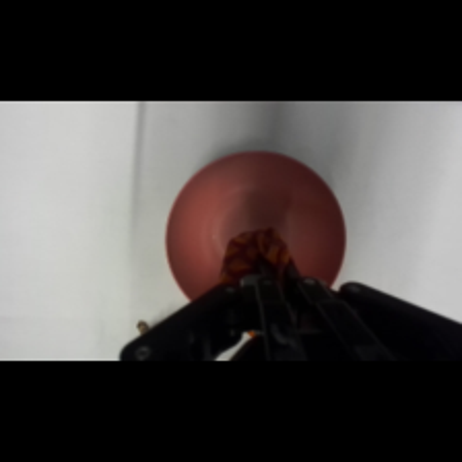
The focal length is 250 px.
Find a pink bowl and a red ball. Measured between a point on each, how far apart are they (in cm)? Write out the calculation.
Pink bowl: pixel (207, 221), depth ≈ 28.9 cm
Red ball: pixel (258, 188), depth ≈ 28.0 cm
Gap in the image plane ≈ 6.9 cm
Depth gap = 28.9 - 28.0 = 0.9 cm
Total distance = √(gap in the image plane² + depth gap²) = √(6.9² + 0.9²) = 7.0 cm
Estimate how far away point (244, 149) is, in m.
0.286
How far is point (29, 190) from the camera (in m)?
0.303
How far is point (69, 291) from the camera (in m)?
0.319
